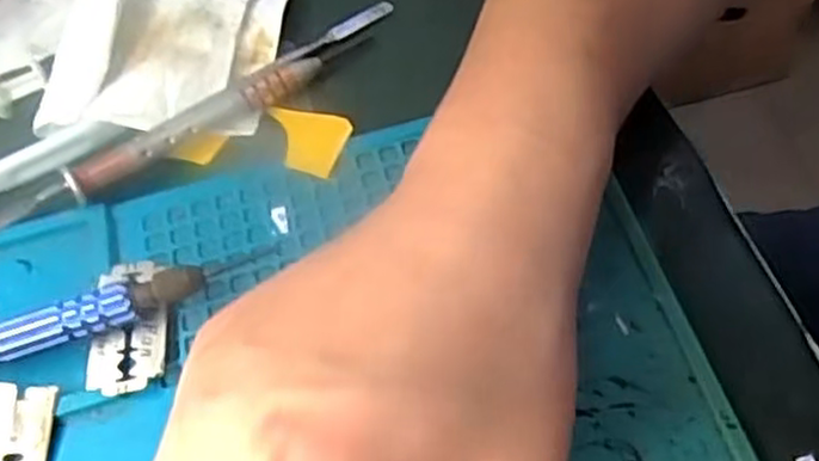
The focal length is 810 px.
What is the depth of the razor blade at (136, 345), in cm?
24.0
